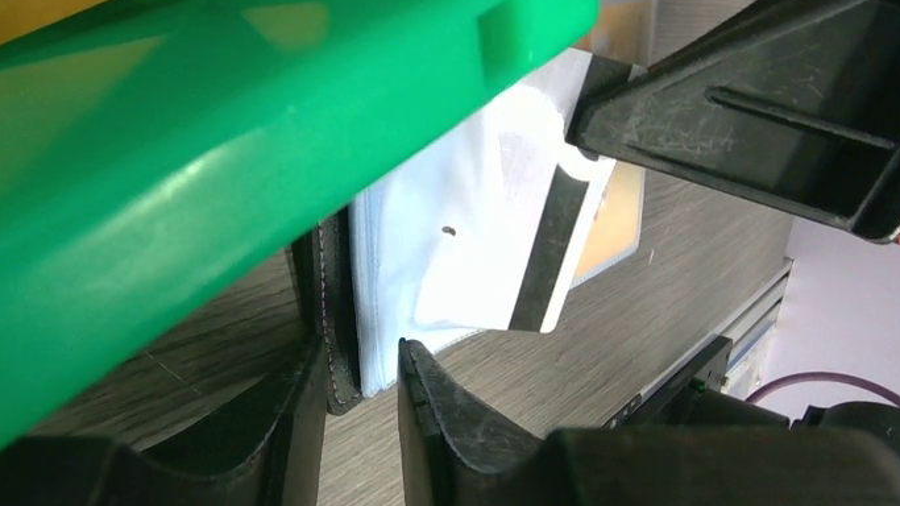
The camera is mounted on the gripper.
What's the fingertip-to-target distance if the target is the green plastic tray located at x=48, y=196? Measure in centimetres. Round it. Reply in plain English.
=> 12 cm.
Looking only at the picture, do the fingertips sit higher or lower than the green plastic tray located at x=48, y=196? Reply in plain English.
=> In the picture, the fingertips appear lower than the green plastic tray located at x=48, y=196.
